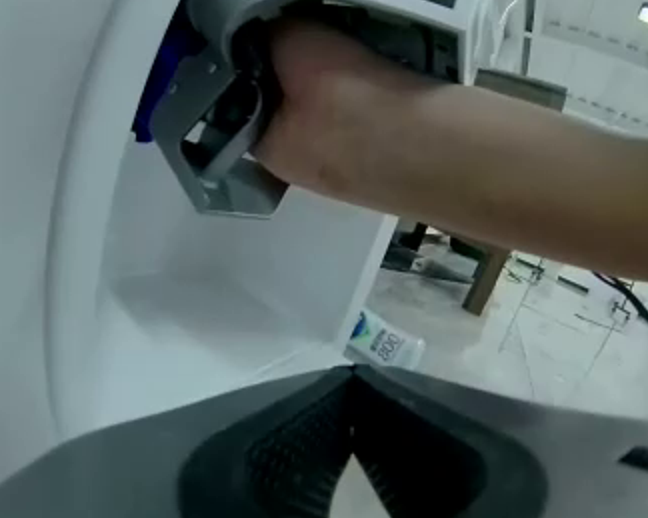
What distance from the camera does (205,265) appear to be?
333 millimetres

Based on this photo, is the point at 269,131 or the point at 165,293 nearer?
the point at 269,131

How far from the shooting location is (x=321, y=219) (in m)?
0.308

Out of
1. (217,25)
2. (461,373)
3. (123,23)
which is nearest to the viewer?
(123,23)

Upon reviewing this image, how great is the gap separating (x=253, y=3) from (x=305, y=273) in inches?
10.08

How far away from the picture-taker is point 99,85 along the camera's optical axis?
0.062 m

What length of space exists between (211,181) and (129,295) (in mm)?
181

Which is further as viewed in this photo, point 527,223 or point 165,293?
point 165,293

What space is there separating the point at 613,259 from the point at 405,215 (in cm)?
8.6

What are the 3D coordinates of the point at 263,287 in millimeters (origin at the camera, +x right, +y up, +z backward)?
(-69, -32, -343)

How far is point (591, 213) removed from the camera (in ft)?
0.308

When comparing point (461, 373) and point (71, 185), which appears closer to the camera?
point (71, 185)

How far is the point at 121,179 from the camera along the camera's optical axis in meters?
0.228

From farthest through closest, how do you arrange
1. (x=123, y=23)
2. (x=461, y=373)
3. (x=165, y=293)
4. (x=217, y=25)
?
(x=461, y=373), (x=165, y=293), (x=217, y=25), (x=123, y=23)

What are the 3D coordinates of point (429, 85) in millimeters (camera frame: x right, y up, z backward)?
(42, 69, -104)

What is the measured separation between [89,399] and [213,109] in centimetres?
14.0

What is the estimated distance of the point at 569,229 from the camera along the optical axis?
0.099 meters

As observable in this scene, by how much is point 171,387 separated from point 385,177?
19.4 centimetres

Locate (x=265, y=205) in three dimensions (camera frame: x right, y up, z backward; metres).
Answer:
(-0.031, 0.028, -0.154)

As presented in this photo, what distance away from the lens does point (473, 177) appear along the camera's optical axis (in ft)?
0.340

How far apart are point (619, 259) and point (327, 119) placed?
0.130 meters

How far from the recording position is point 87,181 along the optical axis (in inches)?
2.92

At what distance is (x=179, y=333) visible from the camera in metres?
0.242
